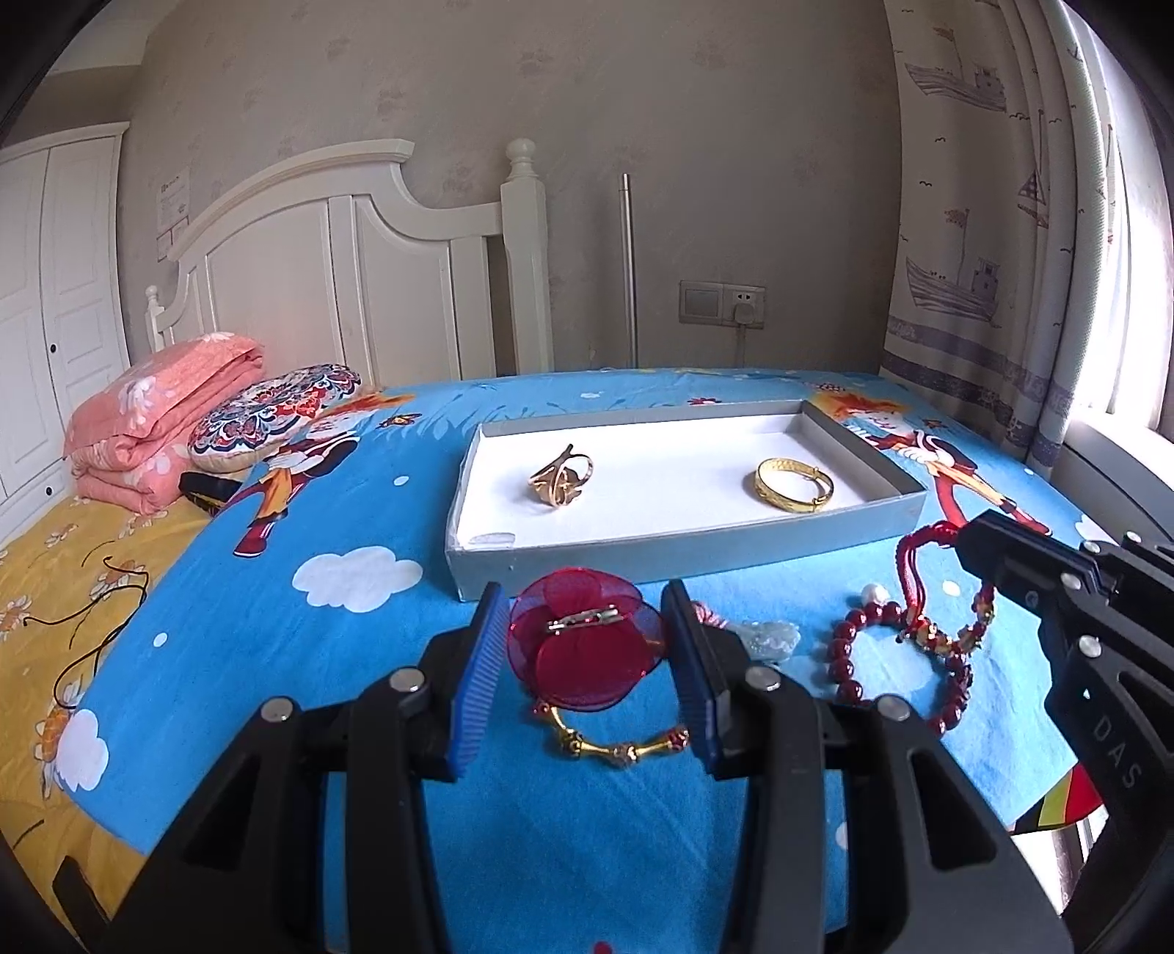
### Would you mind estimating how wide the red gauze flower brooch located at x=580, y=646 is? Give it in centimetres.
4.1 cm

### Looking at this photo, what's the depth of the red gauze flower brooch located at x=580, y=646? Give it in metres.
0.113 m

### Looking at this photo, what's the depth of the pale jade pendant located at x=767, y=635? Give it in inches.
7.0 in

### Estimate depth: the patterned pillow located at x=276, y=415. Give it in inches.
23.7 in

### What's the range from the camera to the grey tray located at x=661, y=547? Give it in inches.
8.5 in

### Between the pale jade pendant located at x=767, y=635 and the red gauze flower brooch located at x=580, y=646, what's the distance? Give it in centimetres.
10.5 cm

